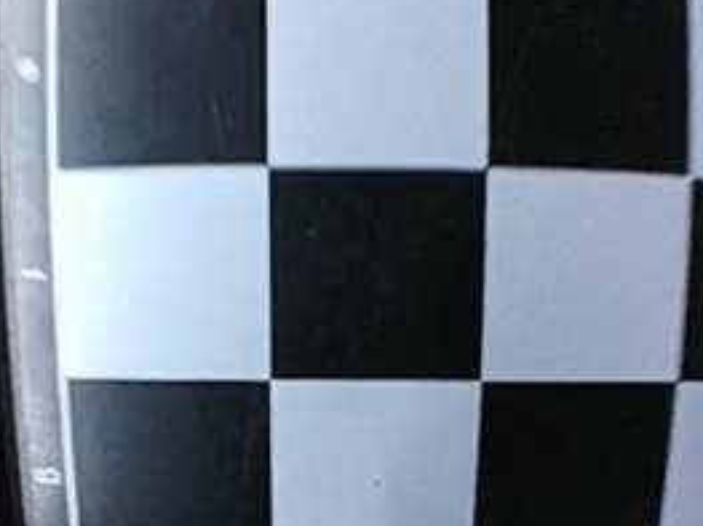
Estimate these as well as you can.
Tell me how far into the scene the spot at x=394, y=289 sits, measured from the camera. Use a full sentence.
Answer:
The spot at x=394, y=289 appears at a camera distance of 13.3 centimetres.
How far away does the spot at x=551, y=241 sit from the point where this was shot? Use a full sentence.
Answer:
From where the picture was taken, the spot at x=551, y=241 is about 13.2 centimetres away.
From where this photo was taken, how far away is the spot at x=330, y=68? Use a full sentence.
Answer:
Looking through the camera, the spot at x=330, y=68 is about 12.9 centimetres away.
Say the depth of the spot at x=225, y=417. Use a full sentence.
Answer:
The camera sees the spot at x=225, y=417 at a depth of 13.4 centimetres.
Is the gap between the camera and the spot at x=244, y=244 smaller than 20 centimetres? True or false?
Answer:
true
What's the range from the camera to the spot at x=490, y=505? Use a full sentence.
Answer:
The camera sees the spot at x=490, y=505 at a depth of 13.7 centimetres.
the camera and the spot at x=94, y=220 more than 20 centimetres apart? True or false?
Answer:
false
